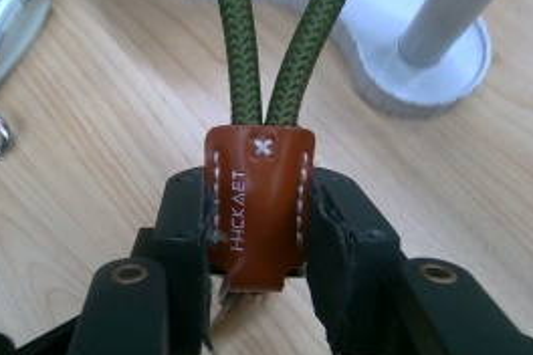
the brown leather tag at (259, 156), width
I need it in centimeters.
Roughly 1.9 centimeters.
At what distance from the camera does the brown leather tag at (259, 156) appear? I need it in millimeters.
The depth is 89 millimeters.
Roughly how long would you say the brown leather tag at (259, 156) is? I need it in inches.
About 1.4 inches, I think.
